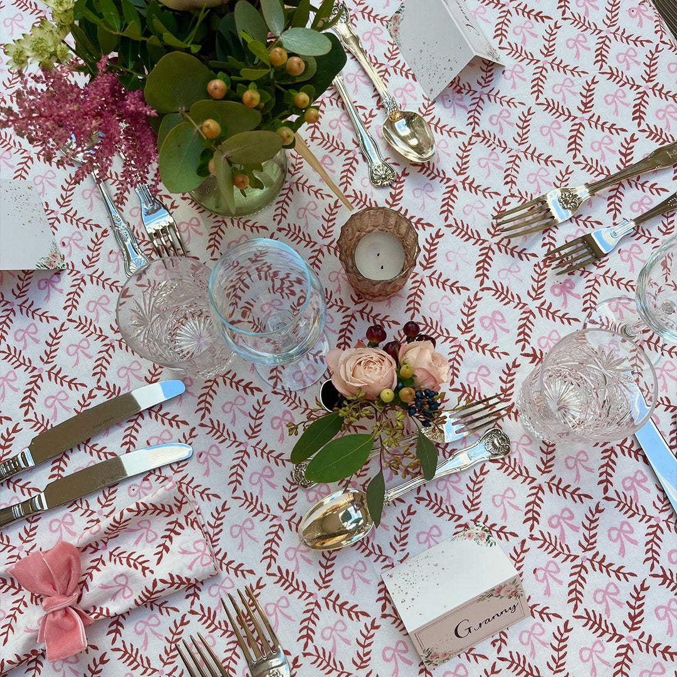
distance from the wine glass at (271,311) to the water glass at (588,390)?
(A) 12 cm
(B) 25 cm
B
How far does the flower arrangement at (383,402) sit from the folded place card at (457,594)?
(A) 15 cm
(B) 10 cm
(C) 21 cm
A
How far into the scene is the spot at (89,262), counting from the camera?
(A) 135 cm
(B) 65 cm
(C) 584 cm
(D) 281 cm
B
Estimate the distance between the camera and the silver fork at (438,435).
(A) 131 cm
(B) 89 cm
(C) 61 cm
(D) 191 cm
C
From this vantage point, how far off is the flower arrangement at (383,402)?
(A) 89 cm
(B) 140 cm
(C) 35 cm
(D) 56 cm
D
